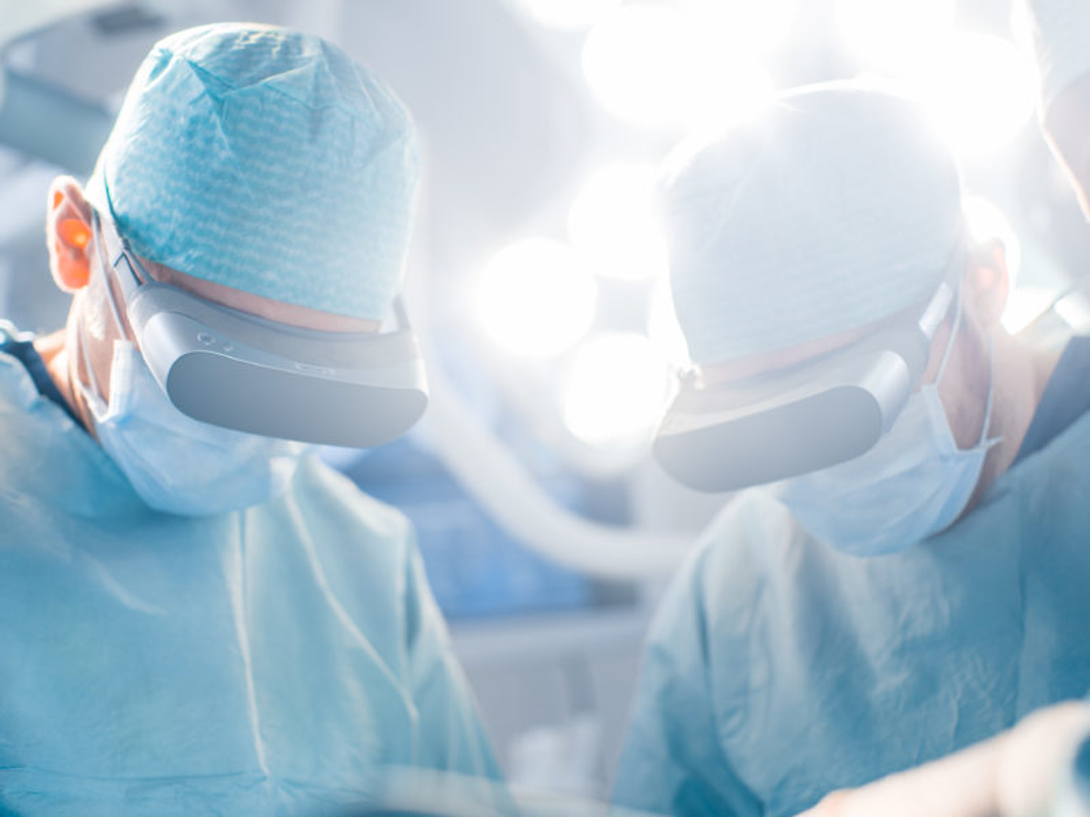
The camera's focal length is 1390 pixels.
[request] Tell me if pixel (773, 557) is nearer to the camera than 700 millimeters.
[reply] No.
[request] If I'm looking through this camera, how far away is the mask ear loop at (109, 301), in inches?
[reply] Relative to the camera, the mask ear loop at (109, 301) sits at a depth of 32.1 inches.
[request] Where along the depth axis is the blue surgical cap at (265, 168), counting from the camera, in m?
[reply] The blue surgical cap at (265, 168) is at a depth of 0.810 meters.
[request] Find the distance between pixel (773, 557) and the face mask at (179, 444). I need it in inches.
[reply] The segment joining pixel (773, 557) and the face mask at (179, 444) has a length of 17.0 inches.
